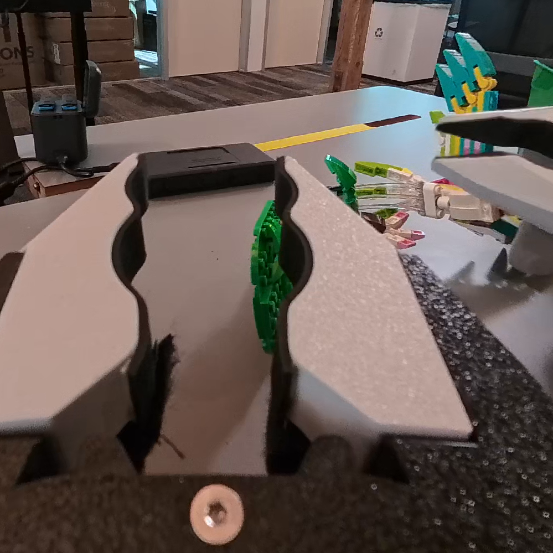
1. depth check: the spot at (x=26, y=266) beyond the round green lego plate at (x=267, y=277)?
No.
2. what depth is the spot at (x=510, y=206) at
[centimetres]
Roughly 18.2 centimetres from the viewpoint.
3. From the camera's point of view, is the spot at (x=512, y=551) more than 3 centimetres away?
Yes.
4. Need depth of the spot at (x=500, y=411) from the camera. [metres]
Roughly 0.074 metres from the viewpoint.
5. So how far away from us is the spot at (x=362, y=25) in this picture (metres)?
Depth: 3.434 metres.
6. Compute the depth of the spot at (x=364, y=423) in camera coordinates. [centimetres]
It's roughly 7.0 centimetres from the lens.
